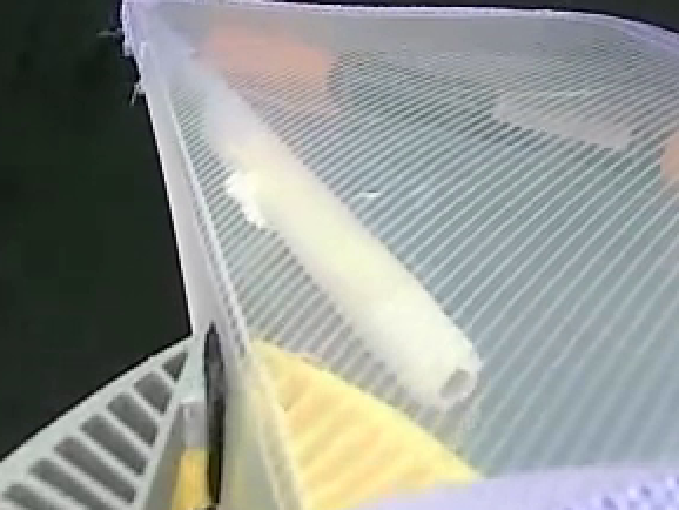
nearer of point 619,5 and point 85,349 = point 85,349
point 36,57 depth (mm) = 260
point 158,264 depth value (mm) = 271
point 116,50 camera distance (mm) = 270
point-to-point distance point 619,5–point 104,370 (mm) = 180
